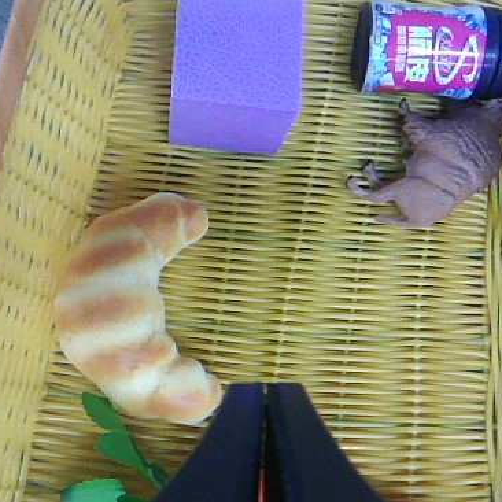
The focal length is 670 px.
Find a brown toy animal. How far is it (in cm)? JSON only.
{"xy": [456, 150], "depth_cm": 34.8}
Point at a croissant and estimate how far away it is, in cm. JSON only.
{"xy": [114, 338], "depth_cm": 29.6}
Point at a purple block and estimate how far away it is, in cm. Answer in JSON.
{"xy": [236, 78], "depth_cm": 31.4}
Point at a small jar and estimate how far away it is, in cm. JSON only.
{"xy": [456, 51], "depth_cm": 35.0}
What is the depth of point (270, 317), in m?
0.343
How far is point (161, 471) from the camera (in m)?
0.298
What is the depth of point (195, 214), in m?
0.336
